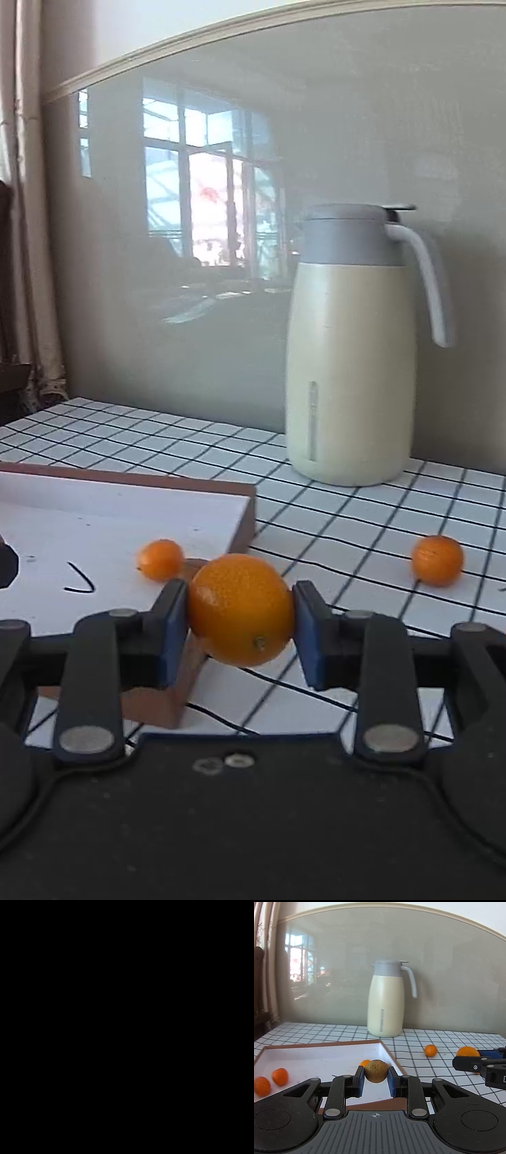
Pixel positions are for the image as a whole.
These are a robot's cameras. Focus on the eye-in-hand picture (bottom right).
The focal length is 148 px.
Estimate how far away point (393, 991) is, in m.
0.48
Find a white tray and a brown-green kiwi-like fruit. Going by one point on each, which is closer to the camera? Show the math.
White tray: pixel (317, 1054), depth ≈ 36.7 cm
Brown-green kiwi-like fruit: pixel (376, 1071), depth ≈ 13.9 cm
Comparison: 13.9 < 36.7
Answer: brown-green kiwi-like fruit
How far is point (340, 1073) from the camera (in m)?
0.33
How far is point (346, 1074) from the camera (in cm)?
32.9
